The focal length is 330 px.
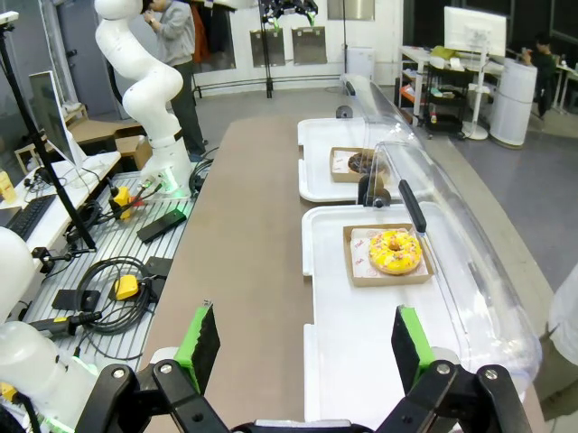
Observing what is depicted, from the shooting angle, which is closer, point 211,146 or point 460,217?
point 460,217

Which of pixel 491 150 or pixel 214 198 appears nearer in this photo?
pixel 214 198

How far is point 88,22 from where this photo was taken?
10.429 ft

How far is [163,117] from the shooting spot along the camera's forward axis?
0.92 m

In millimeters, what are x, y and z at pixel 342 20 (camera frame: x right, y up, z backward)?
(672, 2620, -3590)

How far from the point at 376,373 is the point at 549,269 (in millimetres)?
1848

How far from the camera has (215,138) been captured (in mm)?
3100

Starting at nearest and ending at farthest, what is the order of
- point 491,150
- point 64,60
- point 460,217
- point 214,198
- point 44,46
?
point 460,217 < point 214,198 < point 491,150 < point 44,46 < point 64,60

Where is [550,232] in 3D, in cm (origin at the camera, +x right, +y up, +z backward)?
(181.1, -5.4, -176.4)

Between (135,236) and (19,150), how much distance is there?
2456 mm

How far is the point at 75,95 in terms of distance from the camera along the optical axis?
3.78m

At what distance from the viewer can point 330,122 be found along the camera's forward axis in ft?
3.35

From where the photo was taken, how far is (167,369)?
0.10 m

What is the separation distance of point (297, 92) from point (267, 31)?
921 millimetres

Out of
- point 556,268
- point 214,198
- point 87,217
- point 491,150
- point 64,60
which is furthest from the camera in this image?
point 64,60

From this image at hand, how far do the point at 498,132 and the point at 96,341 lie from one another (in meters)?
3.52

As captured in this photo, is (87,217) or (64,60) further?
(64,60)

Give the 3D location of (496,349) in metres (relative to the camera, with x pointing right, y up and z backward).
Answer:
(0.192, -0.117, -0.247)

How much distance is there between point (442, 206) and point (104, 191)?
116.8 cm

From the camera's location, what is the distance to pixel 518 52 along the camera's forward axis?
2885mm

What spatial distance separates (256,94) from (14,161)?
3.08 meters

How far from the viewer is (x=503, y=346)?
24.9 centimetres

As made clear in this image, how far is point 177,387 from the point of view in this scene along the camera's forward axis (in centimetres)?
8.9
